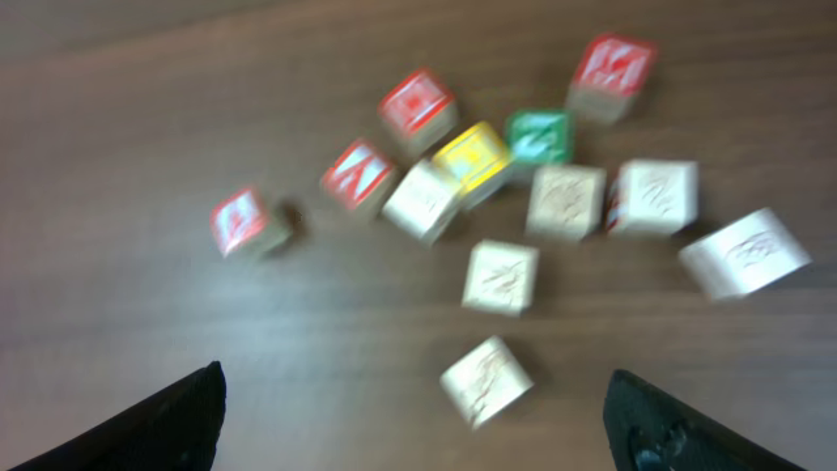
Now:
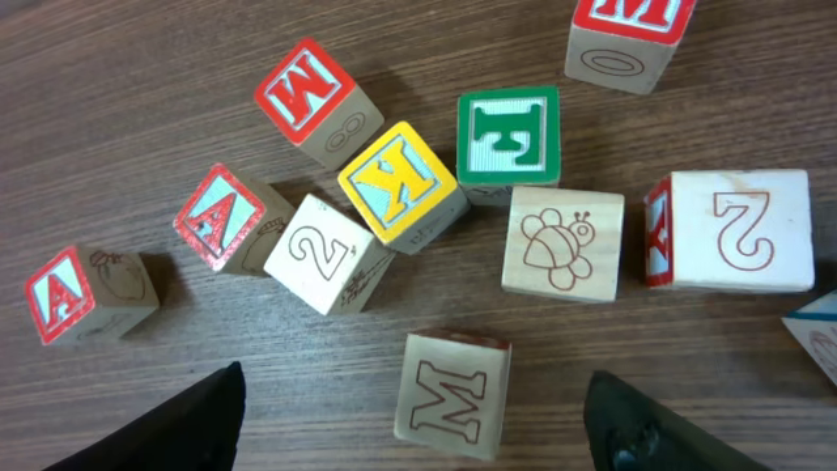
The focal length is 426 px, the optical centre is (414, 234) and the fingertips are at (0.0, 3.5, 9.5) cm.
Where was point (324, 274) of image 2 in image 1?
[426, 208]
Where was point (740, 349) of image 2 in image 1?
[655, 268]
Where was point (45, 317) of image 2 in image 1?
[223, 234]
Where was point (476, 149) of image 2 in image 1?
[523, 142]
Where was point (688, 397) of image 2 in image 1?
[626, 292]
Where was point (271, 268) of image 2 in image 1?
[394, 205]
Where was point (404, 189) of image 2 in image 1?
[480, 161]
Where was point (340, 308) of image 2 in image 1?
[432, 231]
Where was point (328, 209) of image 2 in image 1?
[431, 172]
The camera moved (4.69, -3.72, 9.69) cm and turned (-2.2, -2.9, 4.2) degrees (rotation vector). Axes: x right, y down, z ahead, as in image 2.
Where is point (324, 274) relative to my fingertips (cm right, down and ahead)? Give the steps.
In image 1: (426, 208)
Lens distortion: small
Corrected for the turn = (426, 208) rotated by (2.2, 2.9, -4.2) degrees = (445, 190)
Disparity in x = 445 − 324 = 121 px
Pixels from centre = 445 − 414 = 31 px
Depth = (focal length × move right − pixels from centre × move ahead) ÷ disparity = (426 × 4.69 − 31 × 9.69) ÷ 121 = (1997.94 − 300.39) ÷ 121 = 1697.55 ÷ 121 = 14.0 cm
Right of the camera = (x − centre x) × depth ÷ focal length = (324 − 414) × 14.0 ÷ 426 = -3.0 cm
Down from the camera = (y − centre y) × depth ÷ focal length = (274 − 234) × 14.0 ÷ 426 = 1.3 cm
Offset = (right, down, depth) − fingertips = (-3.0, 1.3, 14.0) − (0.0, 3.5, 9.5) = (-3.0, -2.2, 4.5) cm
Between the fingers? no
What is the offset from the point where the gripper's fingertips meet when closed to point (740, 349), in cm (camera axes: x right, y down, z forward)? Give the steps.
In image 1: (655, 268)
Lens distortion: small
Corrected for the turn = (655, 268) rotated by (2.2, 2.9, -4.2) degrees = (685, 233)
Disparity in y = 233 − 349 = -116 px
Pixels from centre = 233 − 234 = -1 px
Depth = (focal length × move down − pixels from centre × move ahead) ÷ disparity = (426 × (-3.72) − (-1) × 9.69) ÷ (-116) = (-1584.72 − (-9.69)) ÷ (-116) = -1575.03 ÷ (-116) = 13.6 cm
Right of the camera ≈ 10.6 cm
Down from the camera ≈ 3.7 cm
Offset = (right, down, depth) − fingertips = (10.6, 3.7, 13.6) − (0.0, 3.5, 9.5) = (10.6, 0.2, 4.1) cm
Between the fingers? no
